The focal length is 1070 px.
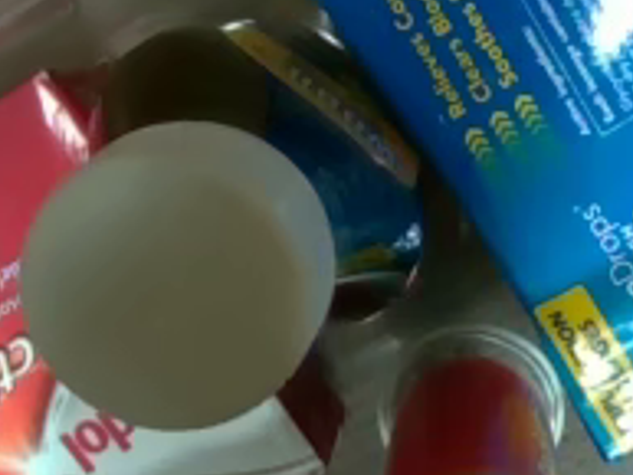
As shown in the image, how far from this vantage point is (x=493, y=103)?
0.559 feet

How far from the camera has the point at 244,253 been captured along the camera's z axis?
0.339 ft

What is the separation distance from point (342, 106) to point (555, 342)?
5.4 centimetres

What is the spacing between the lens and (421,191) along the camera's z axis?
187mm

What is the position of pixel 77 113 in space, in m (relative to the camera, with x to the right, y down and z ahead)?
(-0.039, -0.021, 0.189)

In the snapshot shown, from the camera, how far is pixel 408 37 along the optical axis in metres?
0.17

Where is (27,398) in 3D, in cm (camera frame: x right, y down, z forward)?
(-5.1, 3.0, 20.3)

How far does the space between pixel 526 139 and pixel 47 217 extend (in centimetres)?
9.0

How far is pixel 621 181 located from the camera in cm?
17.1

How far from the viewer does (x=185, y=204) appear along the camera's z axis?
0.10 metres

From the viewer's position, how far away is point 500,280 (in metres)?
0.20

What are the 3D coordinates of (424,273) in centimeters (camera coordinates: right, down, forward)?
(2.1, 0.7, 20.2)

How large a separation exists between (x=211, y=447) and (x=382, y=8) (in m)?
0.09

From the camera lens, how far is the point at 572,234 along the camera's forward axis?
174 mm

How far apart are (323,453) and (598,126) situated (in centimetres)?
8.0

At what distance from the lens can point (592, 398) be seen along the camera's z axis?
181 mm
